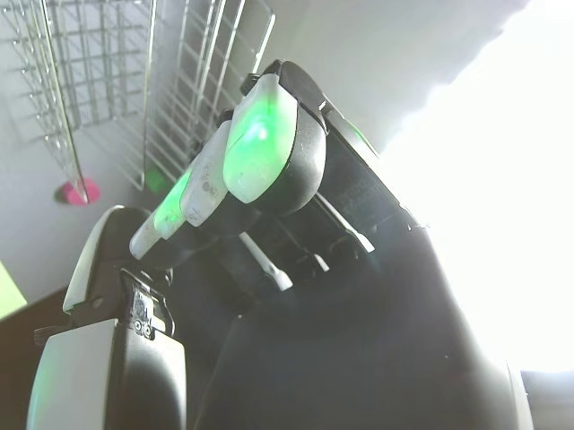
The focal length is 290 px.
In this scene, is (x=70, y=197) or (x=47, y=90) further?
(x=70, y=197)

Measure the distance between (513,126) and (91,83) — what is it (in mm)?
433

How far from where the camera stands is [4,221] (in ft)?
1.128

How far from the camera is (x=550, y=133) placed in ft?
0.947

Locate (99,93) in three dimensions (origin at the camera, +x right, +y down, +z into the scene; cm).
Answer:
(-21.3, -13.5, 29.9)

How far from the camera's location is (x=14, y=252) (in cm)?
39.8

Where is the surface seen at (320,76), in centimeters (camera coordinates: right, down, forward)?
(2.2, -19.2, 38.0)

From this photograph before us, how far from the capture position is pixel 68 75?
0.263 m

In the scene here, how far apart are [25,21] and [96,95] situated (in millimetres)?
93

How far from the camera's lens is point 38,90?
25.8 cm

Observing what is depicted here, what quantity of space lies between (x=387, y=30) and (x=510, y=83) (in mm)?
138

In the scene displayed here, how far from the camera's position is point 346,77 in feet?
1.197

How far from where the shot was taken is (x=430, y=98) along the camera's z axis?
0.331 m

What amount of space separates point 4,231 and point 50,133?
163 millimetres

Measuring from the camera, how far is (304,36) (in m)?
0.368

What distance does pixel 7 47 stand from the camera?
0.726ft

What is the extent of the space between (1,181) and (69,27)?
18.8 cm

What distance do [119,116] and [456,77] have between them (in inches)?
14.95

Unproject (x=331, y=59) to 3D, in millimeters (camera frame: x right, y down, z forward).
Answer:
(35, -205, 364)

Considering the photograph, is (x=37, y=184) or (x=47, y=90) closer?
(x=47, y=90)
